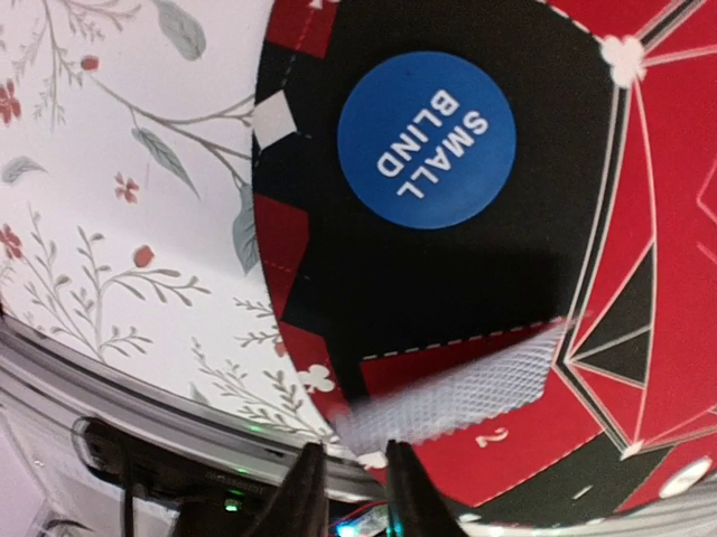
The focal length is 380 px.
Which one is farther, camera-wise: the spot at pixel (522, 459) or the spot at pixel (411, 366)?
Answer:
the spot at pixel (522, 459)
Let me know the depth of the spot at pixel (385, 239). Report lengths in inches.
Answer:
4.4 inches
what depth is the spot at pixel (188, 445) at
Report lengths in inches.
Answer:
7.2 inches
